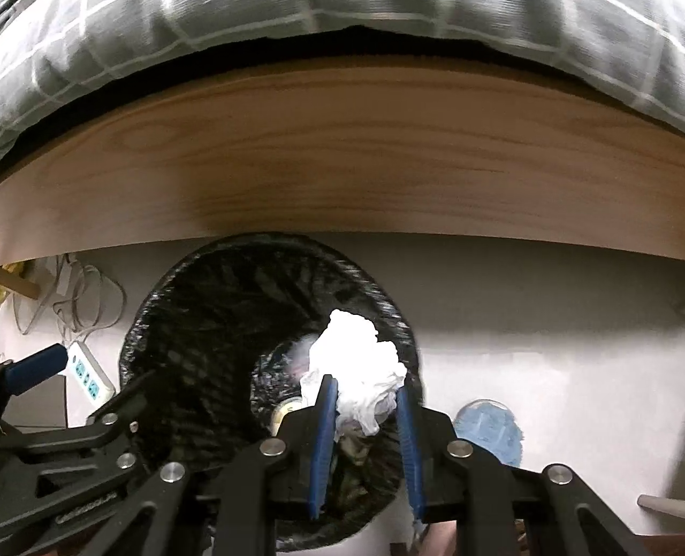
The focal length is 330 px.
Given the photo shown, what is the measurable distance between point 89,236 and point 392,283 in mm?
435

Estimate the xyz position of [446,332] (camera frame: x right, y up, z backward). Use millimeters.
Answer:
(159, -83, -484)

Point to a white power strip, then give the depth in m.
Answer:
(89, 374), 0.514 m

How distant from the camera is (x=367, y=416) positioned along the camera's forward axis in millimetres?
106

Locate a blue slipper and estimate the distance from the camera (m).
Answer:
(489, 427), 0.393 m

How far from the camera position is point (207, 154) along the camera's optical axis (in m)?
0.19

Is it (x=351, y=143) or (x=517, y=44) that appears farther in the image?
(x=351, y=143)

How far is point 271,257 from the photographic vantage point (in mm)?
301

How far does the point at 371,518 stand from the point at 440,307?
35.3cm

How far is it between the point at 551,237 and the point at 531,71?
0.592 ft

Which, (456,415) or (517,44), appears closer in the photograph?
(517,44)

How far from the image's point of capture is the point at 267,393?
0.48 m

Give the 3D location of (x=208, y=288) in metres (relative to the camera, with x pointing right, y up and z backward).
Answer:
(-0.138, -0.009, -0.320)

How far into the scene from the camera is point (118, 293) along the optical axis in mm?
589

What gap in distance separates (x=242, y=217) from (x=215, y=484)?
9.03 inches

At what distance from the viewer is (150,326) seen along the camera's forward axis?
0.932 ft

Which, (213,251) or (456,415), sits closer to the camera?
(213,251)

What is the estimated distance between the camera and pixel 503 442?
0.38m

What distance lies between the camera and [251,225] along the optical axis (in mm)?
278

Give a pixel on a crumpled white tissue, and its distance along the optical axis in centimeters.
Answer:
(355, 358), 11.6 centimeters
